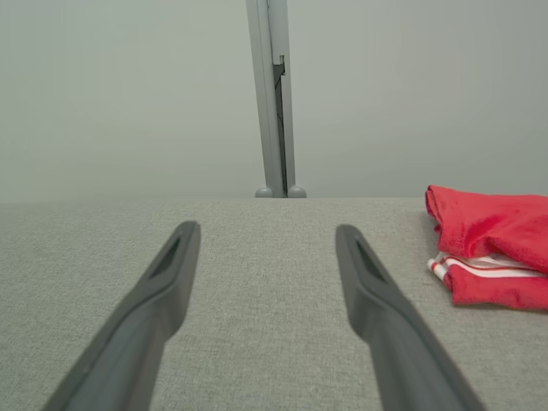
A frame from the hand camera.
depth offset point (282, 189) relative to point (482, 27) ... 21.0 cm.
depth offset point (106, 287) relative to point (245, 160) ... -43.0 cm.
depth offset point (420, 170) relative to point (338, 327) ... 43.7 cm.
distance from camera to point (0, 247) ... 37.4 cm.
